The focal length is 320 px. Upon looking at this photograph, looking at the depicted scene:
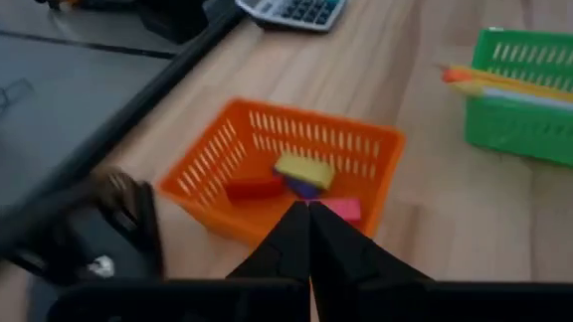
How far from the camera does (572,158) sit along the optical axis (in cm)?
24.5

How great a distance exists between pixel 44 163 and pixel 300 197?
193.8 centimetres

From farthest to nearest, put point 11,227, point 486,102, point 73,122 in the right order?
point 73,122 > point 486,102 > point 11,227

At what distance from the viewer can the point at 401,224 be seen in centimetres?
24.6

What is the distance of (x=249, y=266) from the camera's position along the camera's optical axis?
6.3 cm

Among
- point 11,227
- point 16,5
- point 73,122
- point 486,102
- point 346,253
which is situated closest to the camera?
point 346,253

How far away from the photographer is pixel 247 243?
24.9 centimetres

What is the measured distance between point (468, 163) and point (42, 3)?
4434 mm

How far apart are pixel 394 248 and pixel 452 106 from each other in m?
0.170

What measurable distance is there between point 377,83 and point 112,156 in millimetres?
300

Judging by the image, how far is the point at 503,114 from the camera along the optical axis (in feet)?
0.796

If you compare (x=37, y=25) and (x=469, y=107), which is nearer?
(x=469, y=107)

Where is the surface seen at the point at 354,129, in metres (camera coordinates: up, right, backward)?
(0.024, 0.052, -0.247)

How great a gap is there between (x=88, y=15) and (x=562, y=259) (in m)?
3.740

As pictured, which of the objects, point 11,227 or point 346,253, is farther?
point 11,227

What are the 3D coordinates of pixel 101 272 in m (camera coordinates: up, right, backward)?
(-0.086, -0.141, -0.242)

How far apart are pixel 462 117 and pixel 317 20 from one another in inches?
9.53

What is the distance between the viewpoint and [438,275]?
217mm

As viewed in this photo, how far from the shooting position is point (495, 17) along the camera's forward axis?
1.378ft

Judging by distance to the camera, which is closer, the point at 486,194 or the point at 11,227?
the point at 11,227

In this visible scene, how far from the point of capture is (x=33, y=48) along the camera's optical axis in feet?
8.839

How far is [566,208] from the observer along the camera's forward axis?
23.6 cm

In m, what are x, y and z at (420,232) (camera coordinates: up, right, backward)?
(-0.053, 0.099, -0.239)
